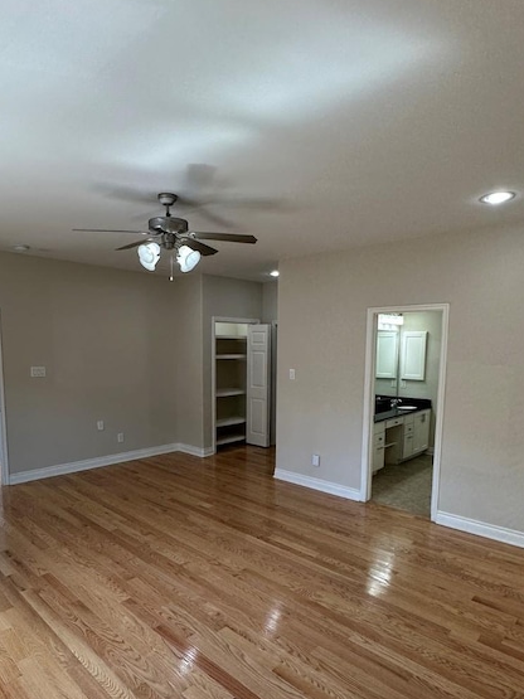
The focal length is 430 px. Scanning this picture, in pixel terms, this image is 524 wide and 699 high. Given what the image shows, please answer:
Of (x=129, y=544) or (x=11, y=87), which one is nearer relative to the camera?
(x=11, y=87)

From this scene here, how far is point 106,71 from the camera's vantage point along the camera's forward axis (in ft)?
5.87

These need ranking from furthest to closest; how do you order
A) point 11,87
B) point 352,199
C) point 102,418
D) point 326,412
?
point 102,418 > point 326,412 > point 352,199 > point 11,87

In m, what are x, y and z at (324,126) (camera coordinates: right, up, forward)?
(0.29, 1.03, 2.15)

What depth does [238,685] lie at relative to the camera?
1.90m

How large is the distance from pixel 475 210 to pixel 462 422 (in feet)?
5.71

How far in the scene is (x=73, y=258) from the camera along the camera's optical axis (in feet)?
17.4

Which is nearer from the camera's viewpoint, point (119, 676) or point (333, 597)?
point (119, 676)

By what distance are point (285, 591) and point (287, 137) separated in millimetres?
2723

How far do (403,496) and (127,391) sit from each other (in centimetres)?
390

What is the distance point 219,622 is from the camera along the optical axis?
7.78ft

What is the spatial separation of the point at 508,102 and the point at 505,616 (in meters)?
2.78

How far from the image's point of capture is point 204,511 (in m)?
4.10

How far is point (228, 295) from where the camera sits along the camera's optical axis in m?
6.64

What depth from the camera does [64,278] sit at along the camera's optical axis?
5403 mm

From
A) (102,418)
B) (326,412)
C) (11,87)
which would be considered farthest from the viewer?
(102,418)

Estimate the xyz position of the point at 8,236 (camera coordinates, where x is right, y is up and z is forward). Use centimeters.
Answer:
(-246, 106, 428)

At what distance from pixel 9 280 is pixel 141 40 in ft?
13.6

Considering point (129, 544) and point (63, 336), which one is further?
point (63, 336)

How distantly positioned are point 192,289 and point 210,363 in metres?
1.12

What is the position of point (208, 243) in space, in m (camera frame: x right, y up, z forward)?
(-0.55, 1.03, 4.49)

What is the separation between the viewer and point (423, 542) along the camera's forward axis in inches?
137

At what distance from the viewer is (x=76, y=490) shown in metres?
4.69
